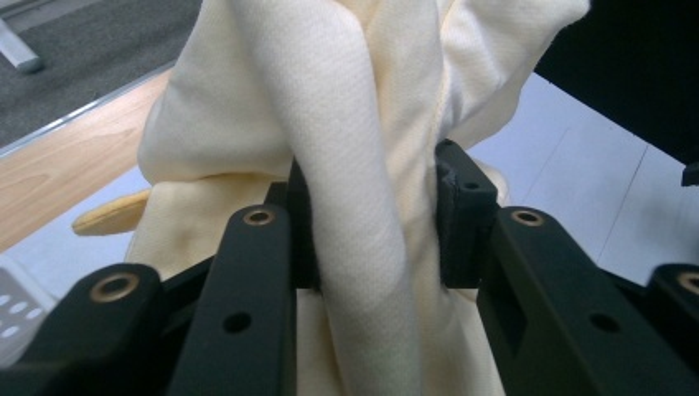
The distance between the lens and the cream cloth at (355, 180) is three inches.
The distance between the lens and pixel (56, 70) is forty-six inches.
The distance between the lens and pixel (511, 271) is three inches.
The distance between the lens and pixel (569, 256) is three inches.
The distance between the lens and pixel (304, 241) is three inches.
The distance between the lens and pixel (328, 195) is three inches.
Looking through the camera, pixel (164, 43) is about fifty-two inches away.
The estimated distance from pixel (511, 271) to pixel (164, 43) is sixty-two inches.
